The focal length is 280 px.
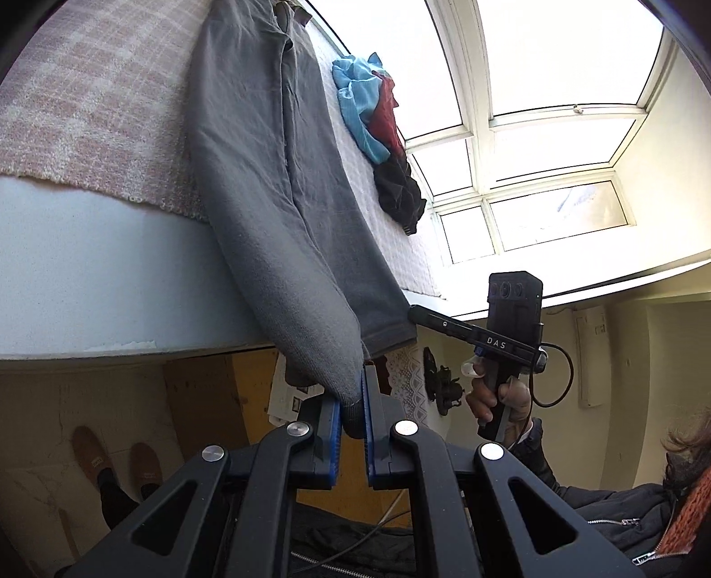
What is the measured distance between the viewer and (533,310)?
0.257 meters

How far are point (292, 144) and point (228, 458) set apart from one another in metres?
0.249

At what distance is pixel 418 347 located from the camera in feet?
3.551

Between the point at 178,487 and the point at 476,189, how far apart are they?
1906 millimetres

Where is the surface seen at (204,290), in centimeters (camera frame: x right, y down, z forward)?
(-7.8, 0.0, 12.8)

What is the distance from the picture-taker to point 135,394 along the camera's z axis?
594mm

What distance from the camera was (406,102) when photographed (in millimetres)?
870

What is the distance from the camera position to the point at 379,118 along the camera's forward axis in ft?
1.572

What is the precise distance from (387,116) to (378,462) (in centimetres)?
58.8

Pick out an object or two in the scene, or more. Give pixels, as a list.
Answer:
- grey garment (267, 198)

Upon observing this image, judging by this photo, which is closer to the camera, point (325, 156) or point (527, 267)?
point (325, 156)

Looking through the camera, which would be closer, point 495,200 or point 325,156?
point 325,156

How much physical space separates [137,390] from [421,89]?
138.3 centimetres

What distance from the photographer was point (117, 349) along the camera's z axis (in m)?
0.079

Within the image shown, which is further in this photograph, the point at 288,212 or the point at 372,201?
the point at 372,201

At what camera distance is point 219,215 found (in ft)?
0.423

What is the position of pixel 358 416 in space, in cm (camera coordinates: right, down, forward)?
(0.1, 5.1, 10.3)

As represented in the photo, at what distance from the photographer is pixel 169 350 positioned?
102 millimetres
